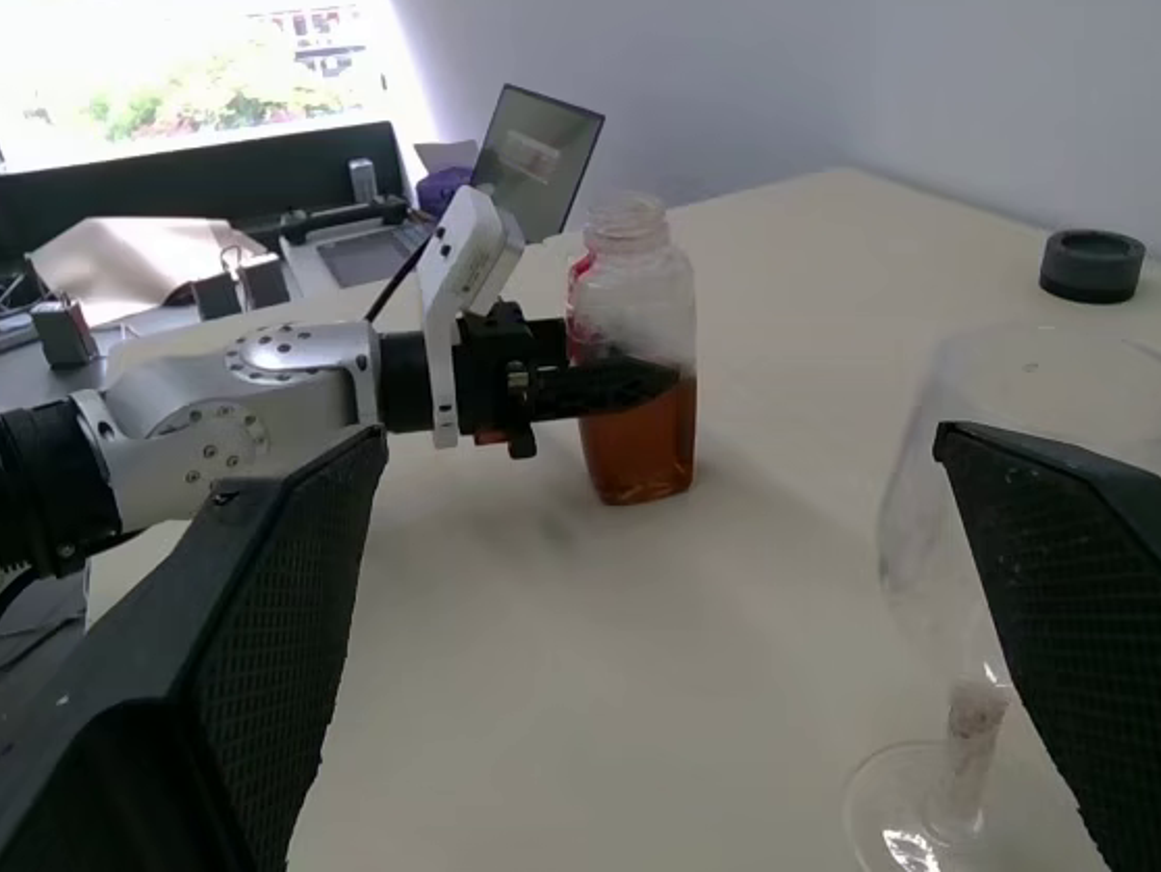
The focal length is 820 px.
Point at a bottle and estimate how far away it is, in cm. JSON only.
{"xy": [633, 284], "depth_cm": 35.2}
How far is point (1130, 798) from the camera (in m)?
0.068
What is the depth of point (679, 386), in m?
0.388
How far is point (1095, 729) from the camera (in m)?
0.073
